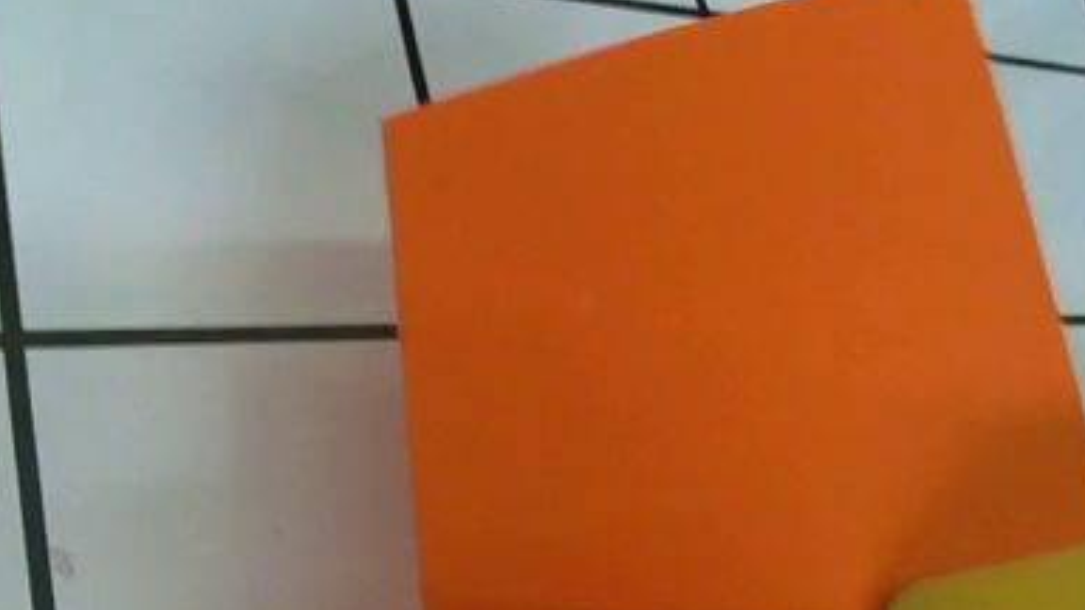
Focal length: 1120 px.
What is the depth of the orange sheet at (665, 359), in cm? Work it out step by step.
Actual span ≈ 9.3 cm
Endpoints: (411, 428), (1039, 259)
Apparent span = √((1039 - 411)² + (428 - 259)²) = 650 px
Depth = focal length × actual span / apparent span = 1120 × 9.3 / 650 = 16.0 cm
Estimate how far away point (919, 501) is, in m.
0.151
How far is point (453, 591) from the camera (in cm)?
16.2
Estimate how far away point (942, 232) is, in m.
0.159
